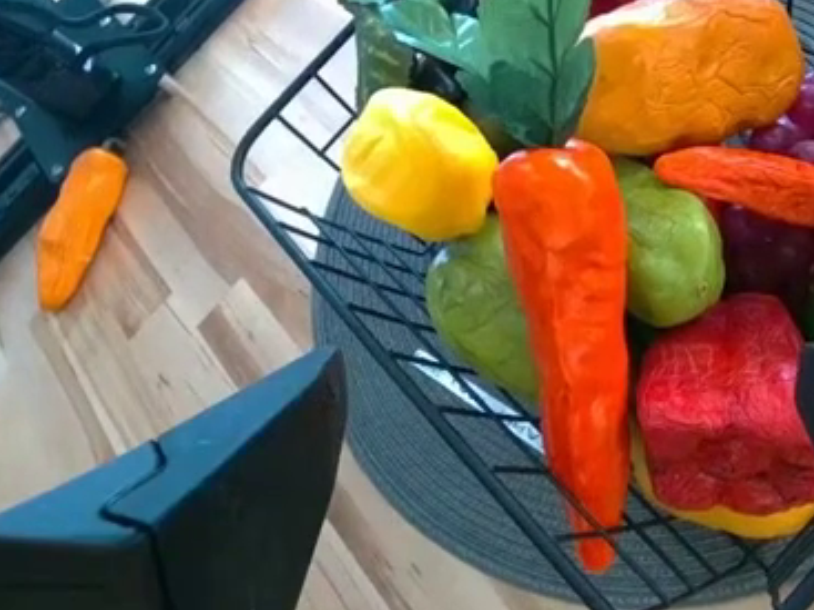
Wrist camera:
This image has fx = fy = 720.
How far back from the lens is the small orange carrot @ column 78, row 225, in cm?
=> 51.7 cm
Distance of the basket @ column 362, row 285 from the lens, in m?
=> 0.420 m
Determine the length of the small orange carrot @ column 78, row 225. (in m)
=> 0.127 m
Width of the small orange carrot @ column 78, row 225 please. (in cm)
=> 4.4 cm
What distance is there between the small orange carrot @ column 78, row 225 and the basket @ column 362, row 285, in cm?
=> 24.9 cm
